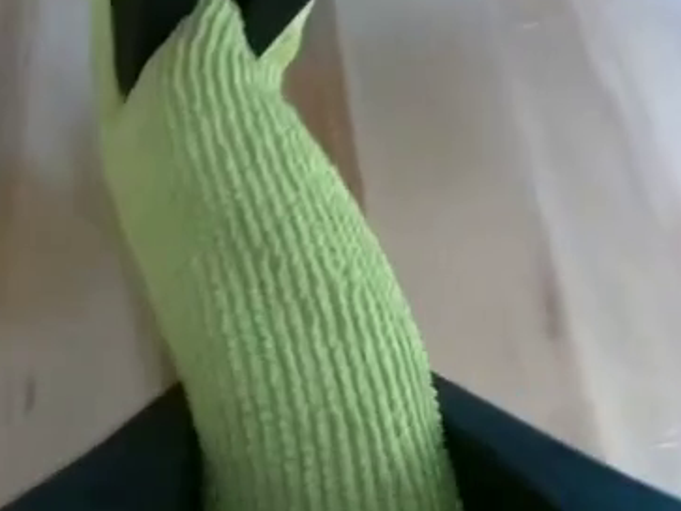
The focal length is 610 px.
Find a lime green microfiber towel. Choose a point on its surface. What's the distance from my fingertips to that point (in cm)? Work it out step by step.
Where the fingertips would meet: at (313, 390), depth: about 10.9 cm
Lime green microfiber towel: at (276, 299), depth: about 7.9 cm
Ahead = object depth - fingertip depth = 7.9 - 10.9 = -3.0 cm
Right of the fingertips: about -0.8 cm
Down from the fingertips: about -1.7 cm
Straight-line distance = sqrt(ahead^2 + right^2 + down^2) = sqrt((-3.0)^2 + (-0.8)^2 + (-1.7)^2) = 3.5 cm
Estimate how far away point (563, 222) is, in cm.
12.4
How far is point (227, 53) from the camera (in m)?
0.09
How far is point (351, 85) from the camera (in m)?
0.12
